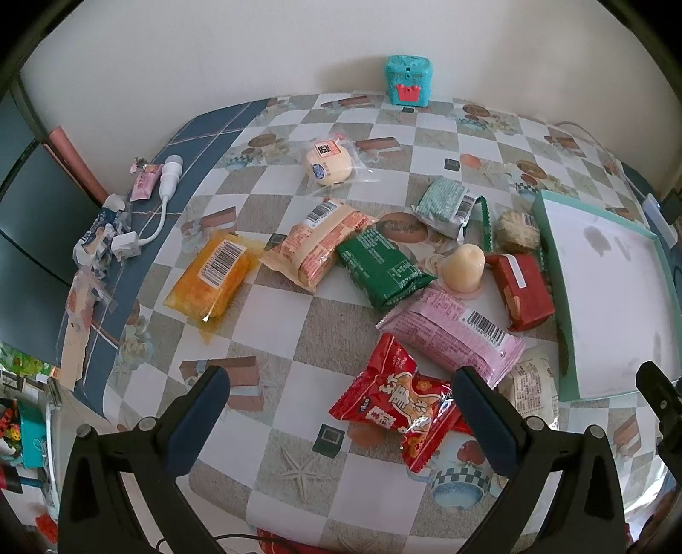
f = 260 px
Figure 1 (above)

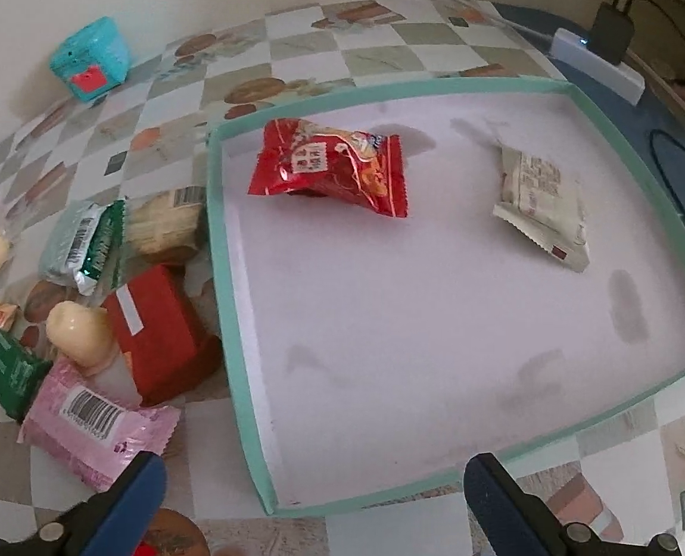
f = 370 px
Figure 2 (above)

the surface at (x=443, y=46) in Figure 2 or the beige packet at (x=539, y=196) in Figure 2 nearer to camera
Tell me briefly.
Looks like the beige packet at (x=539, y=196) in Figure 2.
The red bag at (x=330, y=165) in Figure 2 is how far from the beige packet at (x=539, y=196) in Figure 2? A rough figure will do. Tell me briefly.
12 cm or so.
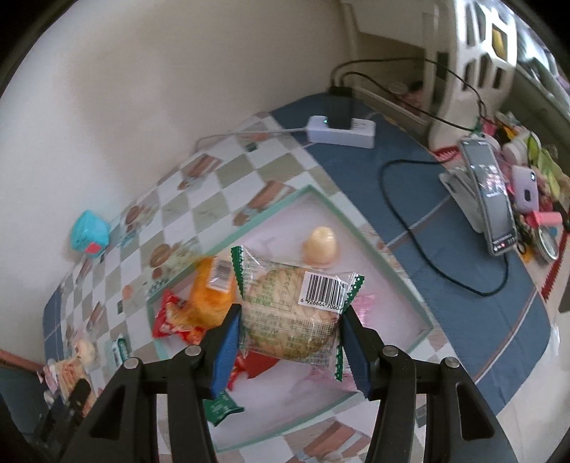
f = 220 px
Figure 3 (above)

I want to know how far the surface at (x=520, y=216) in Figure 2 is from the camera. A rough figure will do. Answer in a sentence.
The surface at (x=520, y=216) in Figure 2 sits about 19 cm away.
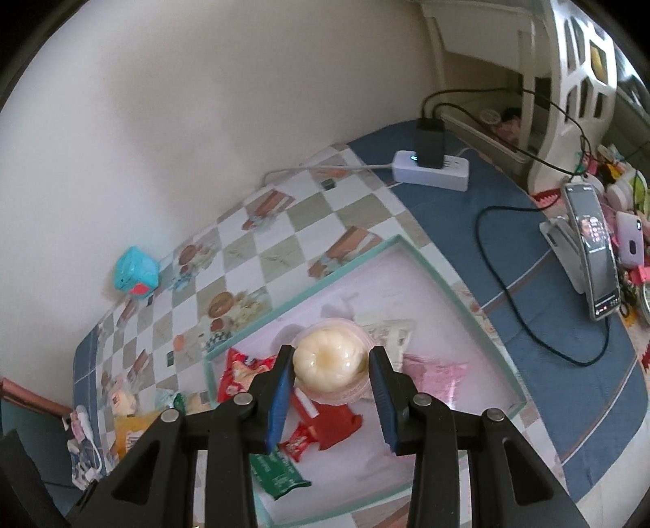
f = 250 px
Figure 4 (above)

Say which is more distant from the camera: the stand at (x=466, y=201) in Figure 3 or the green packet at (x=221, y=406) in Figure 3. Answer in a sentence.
The stand lies farther out.
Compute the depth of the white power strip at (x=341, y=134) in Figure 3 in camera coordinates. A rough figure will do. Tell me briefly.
32 cm.
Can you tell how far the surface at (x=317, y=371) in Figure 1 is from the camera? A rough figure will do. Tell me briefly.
Somewhere near 21 cm.
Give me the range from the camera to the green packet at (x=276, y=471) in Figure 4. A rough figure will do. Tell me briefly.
Depth: 20 cm.
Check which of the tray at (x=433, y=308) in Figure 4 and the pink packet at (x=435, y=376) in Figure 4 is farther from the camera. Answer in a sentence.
It's the tray.
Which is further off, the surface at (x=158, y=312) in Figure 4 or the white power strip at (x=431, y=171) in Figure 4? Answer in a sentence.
It would be the surface at (x=158, y=312) in Figure 4.
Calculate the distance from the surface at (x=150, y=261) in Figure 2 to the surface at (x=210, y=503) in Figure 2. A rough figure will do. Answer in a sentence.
I'd say 14 cm.
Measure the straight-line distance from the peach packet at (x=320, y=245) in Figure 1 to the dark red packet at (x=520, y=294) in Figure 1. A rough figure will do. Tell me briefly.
Just about 18 cm.
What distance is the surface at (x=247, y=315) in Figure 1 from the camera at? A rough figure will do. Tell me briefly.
24 cm.
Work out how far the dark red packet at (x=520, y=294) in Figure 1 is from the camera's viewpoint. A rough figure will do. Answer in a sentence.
I'd estimate 19 cm.
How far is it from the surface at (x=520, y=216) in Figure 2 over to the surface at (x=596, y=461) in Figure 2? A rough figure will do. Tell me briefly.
Roughly 14 cm in a straight line.
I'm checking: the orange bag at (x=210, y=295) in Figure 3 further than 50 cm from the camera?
No.
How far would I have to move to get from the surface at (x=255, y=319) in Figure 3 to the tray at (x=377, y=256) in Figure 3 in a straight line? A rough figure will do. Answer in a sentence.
It's about 17 cm.
